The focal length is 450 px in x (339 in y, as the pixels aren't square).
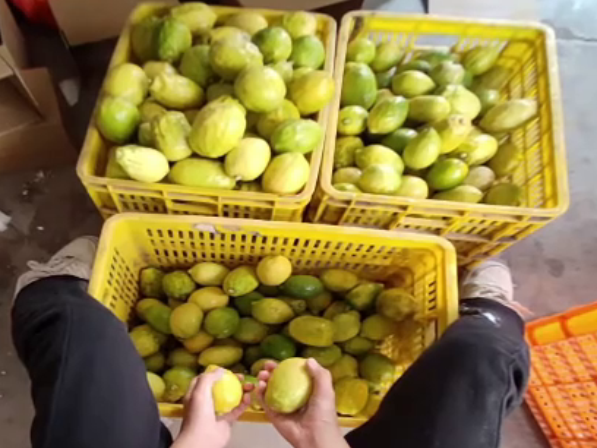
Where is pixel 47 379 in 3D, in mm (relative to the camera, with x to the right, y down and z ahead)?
(-229, 180, 357)

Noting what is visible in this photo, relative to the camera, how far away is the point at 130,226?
0.664m

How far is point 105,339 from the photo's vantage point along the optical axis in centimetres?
38.8

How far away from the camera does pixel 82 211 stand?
0.961m

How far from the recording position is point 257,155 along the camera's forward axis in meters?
0.675

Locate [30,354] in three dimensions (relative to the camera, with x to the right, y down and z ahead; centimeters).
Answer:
(-26.2, 16.0, 38.8)

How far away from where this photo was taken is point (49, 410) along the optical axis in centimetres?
33.2

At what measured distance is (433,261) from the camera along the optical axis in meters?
0.689

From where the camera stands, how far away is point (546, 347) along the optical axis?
2.463ft

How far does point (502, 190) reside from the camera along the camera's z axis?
0.823m

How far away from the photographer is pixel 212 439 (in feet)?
1.291

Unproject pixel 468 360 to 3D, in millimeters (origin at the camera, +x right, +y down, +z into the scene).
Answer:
(160, 166, 428)
